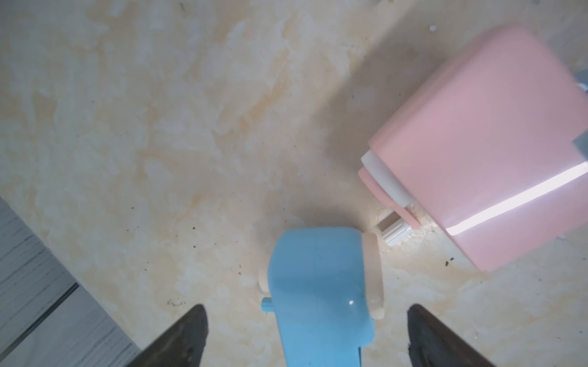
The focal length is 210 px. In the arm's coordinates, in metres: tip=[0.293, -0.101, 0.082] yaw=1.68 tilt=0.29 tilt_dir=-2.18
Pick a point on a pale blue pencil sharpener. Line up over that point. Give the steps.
Pale blue pencil sharpener: at (323, 280)
Going straight down, the gripper lands at: (308, 286)
Gap right in the picture ≈ 0.008 m
Gap up in the picture ≈ 0.003 m
Picture right, in the arm's axes = (cos(yaw), sin(yaw)) = (cos(1.68), sin(1.68)) = (-0.109, 0.994)
Picture up, in the arm's axes = (-sin(yaw), cos(yaw)) = (-0.994, -0.109)
Move = gap right * picture right + gap up * picture up = 0.008 * (-0.109, 0.994) + 0.003 * (-0.994, -0.109) = (-0.004, 0.008) m
Target = tip + move = (0.293, -0.101) + (-0.004, 0.008) = (0.289, -0.093) m
Length of the move = sqrt((-0.004)^2 + 0.008^2) = 0.009 m
Lined up already (within 0.02 m)? 0.009 < 0.02, so yes
